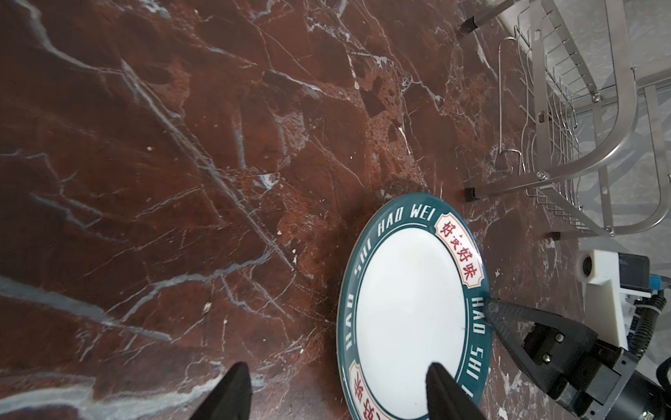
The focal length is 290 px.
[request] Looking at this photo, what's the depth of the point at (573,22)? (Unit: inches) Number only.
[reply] 20.6
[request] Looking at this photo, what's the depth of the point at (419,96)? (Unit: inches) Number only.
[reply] 12.2
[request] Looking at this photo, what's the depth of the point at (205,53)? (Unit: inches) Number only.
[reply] 6.9
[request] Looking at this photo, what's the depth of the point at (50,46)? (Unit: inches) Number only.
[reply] 5.3
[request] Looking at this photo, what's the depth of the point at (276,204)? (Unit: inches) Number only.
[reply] 7.6
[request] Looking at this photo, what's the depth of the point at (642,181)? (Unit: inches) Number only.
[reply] 24.2
